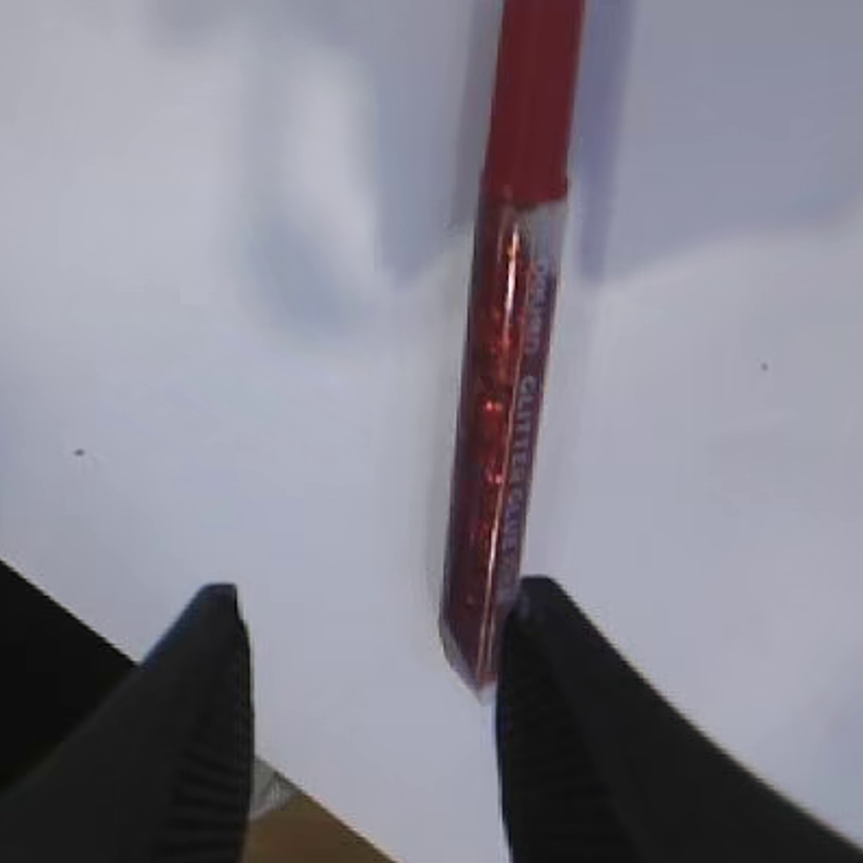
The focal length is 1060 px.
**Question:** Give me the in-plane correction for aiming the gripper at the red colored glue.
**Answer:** Right: 2.4 cm, up: 0.6 cm.

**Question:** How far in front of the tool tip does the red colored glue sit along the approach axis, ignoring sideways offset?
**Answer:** 6.6 cm.

